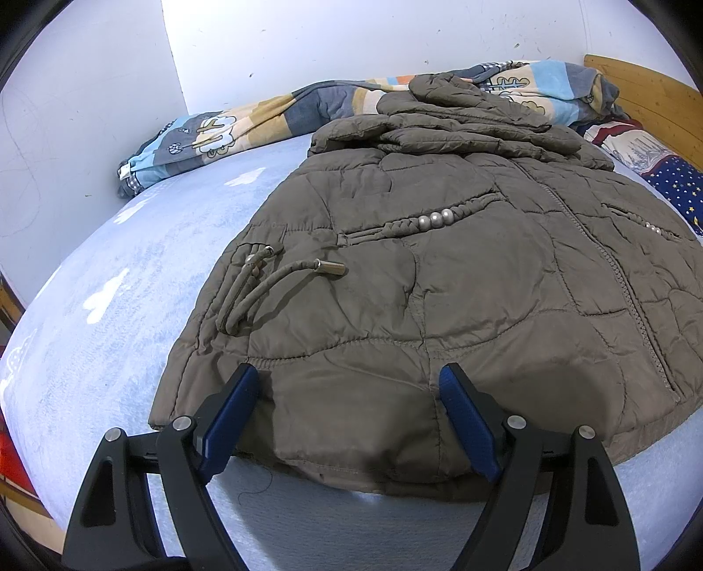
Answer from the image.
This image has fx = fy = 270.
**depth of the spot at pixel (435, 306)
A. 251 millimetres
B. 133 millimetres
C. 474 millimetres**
B. 133 millimetres

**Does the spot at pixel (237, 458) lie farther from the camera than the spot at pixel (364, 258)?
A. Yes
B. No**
B. No

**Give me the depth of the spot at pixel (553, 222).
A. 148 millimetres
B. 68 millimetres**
A. 148 millimetres

